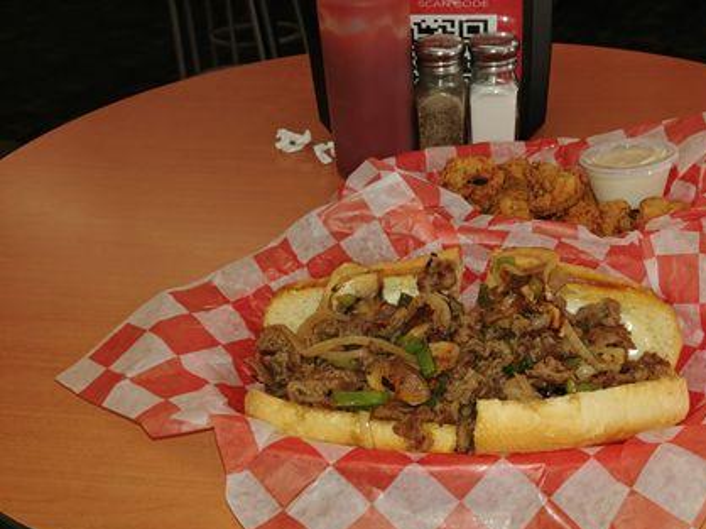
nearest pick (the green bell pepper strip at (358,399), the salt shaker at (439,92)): The green bell pepper strip.
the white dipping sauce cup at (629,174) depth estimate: 854 mm.
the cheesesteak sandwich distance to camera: 703 mm.
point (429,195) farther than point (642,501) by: 235 mm.
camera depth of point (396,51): 879 mm.
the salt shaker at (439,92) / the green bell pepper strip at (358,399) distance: 311 mm.
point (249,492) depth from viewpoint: 622 mm.
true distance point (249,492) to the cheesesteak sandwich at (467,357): 149 mm.
